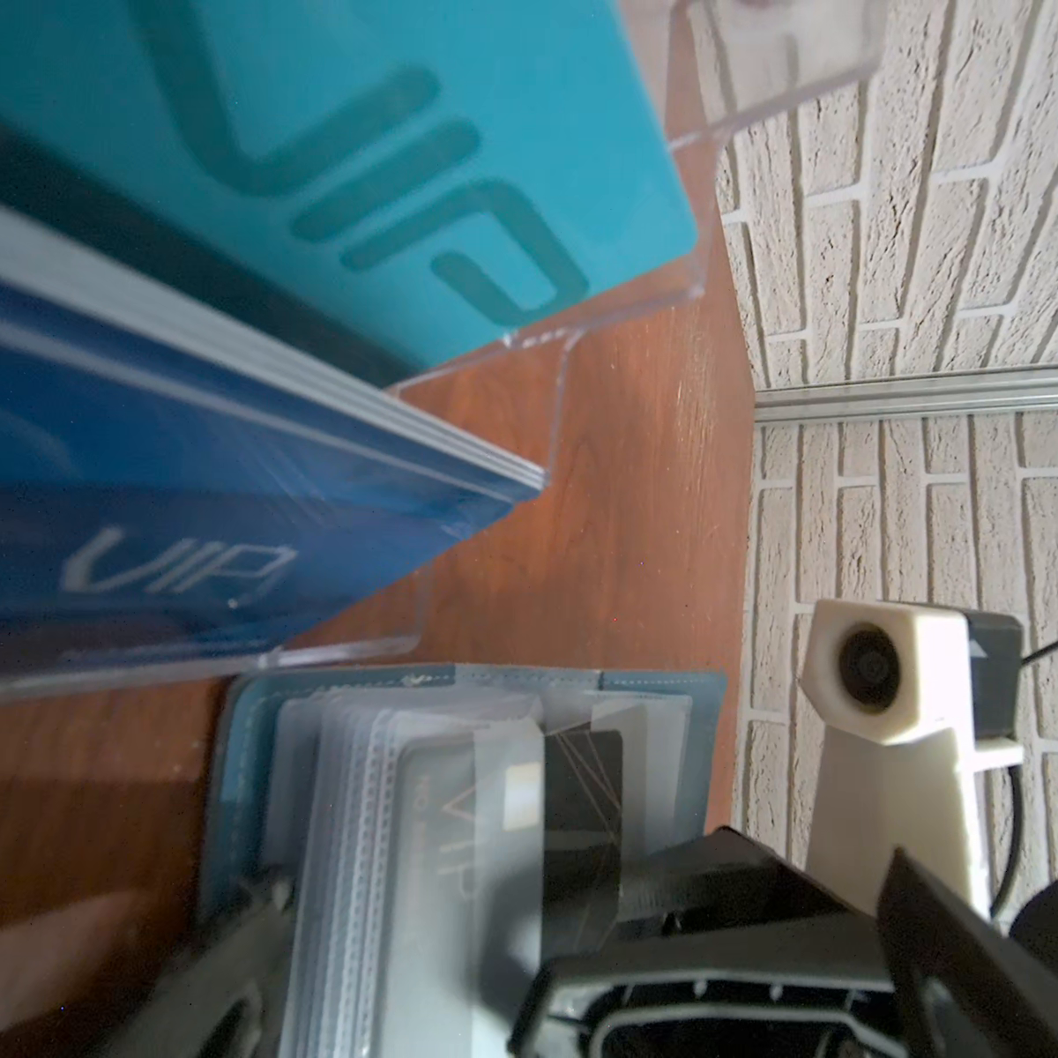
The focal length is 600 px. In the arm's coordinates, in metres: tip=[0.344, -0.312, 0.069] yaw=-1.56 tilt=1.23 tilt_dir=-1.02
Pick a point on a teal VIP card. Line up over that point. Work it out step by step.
Teal VIP card: pixel (415, 156)
Going straight down, the gripper lands at: (452, 868)
Offset right in the picture ~ -0.050 m
Offset up in the picture ~ 0.079 m
Picture right, in the arm's axes = (cos(yaw), sin(yaw)) = (cos(-1.56), sin(-1.56)) = (0.011, -1.000)
Picture up, in the arm's axes = (-sin(yaw), cos(yaw)) = (1.000, 0.011)
Move = offset right * picture right + offset up * picture up = -0.050 * (0.011, -1.000) + 0.079 * (1.000, 0.011) = (0.078, 0.051) m
Goal = tip + move = (0.344, -0.312) + (0.078, 0.051) = (0.422, -0.261) m
Distance to move = sqrt(0.078**2 + 0.051**2) = 0.093 m
Already lined up (within 0.02 m)? 0.093 >= 0.02, so no
